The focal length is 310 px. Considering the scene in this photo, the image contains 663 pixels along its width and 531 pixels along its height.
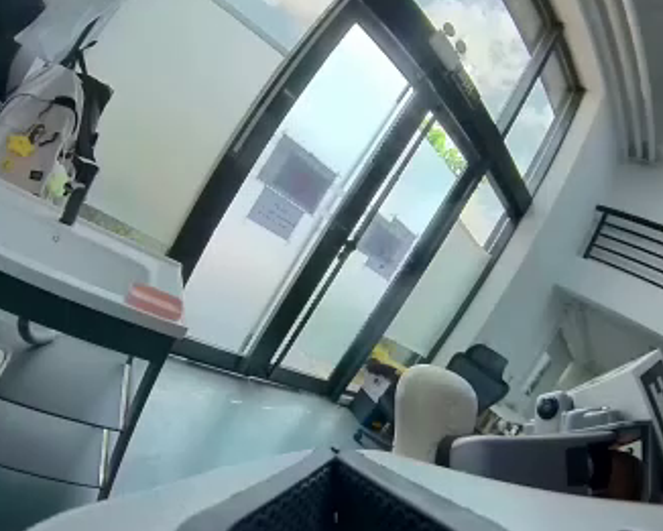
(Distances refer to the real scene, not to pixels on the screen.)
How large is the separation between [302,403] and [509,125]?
300.1 cm

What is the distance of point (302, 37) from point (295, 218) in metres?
1.080

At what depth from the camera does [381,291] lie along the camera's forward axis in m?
2.431

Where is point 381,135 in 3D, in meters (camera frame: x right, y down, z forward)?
(0.334, -0.888, 2.018)

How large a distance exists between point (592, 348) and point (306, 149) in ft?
17.196

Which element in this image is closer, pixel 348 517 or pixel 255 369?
pixel 348 517

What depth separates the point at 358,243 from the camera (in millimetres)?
2155

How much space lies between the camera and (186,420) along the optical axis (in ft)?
4.445

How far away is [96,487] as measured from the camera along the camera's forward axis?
619 millimetres

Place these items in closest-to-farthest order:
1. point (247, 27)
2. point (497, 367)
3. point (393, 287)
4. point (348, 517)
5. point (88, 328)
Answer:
point (348, 517), point (88, 328), point (247, 27), point (497, 367), point (393, 287)

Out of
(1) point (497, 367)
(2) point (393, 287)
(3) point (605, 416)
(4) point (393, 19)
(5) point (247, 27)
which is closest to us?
(3) point (605, 416)

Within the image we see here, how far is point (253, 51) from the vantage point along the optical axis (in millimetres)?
1494

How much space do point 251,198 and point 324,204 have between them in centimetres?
48.3

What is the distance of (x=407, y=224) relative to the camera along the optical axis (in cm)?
234.8

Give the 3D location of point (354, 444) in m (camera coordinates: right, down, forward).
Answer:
(0.172, 1.309, 2.015)

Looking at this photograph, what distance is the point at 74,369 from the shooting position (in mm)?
692

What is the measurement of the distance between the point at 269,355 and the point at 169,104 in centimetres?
166.3

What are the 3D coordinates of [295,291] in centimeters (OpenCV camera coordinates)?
(-23.9, 17.6, 203.9)

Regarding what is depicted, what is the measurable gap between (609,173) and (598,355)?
2783 millimetres

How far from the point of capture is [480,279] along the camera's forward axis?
3.020 metres

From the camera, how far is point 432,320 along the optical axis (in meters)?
2.863

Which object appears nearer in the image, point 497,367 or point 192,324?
point 192,324

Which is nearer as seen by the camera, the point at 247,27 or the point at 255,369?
the point at 247,27
